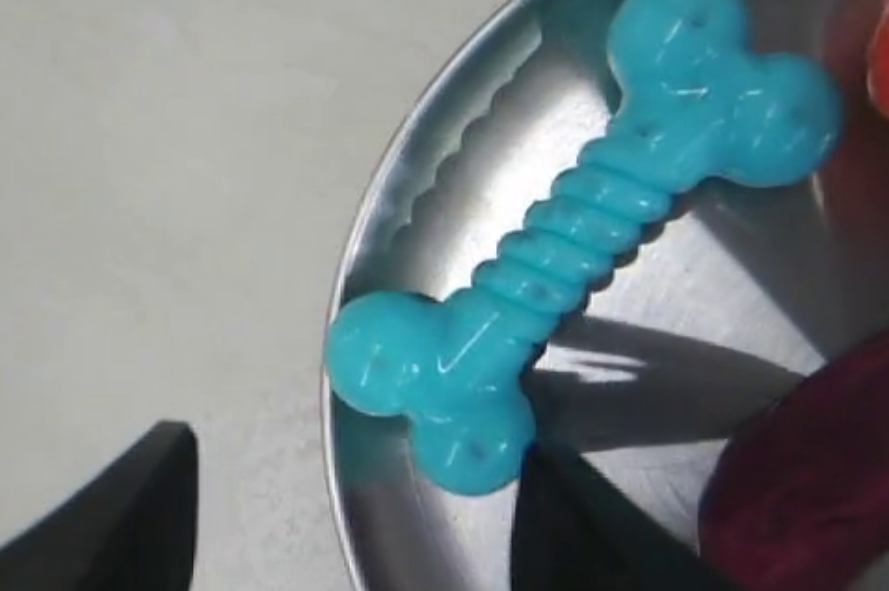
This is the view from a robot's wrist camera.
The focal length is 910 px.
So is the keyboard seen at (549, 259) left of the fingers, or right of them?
No keyboard visible.
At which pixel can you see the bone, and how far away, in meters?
(584, 233), 0.214 meters
